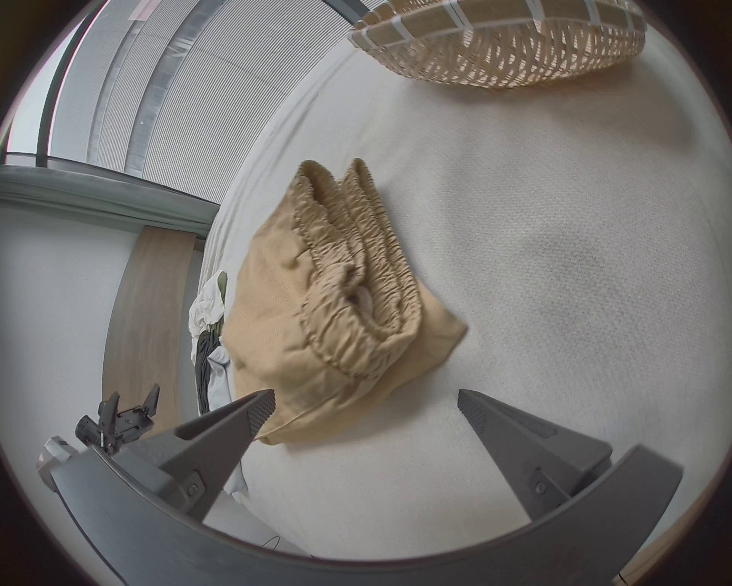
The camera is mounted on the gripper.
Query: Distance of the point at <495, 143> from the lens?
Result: 8.6 cm.
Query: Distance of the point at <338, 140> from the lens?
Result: 20.3 cm.
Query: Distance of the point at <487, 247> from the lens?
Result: 9.1 cm.
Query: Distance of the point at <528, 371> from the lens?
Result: 7.1 cm.
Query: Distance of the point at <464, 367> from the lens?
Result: 9.1 cm.
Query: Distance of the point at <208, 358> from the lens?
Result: 35.9 cm.
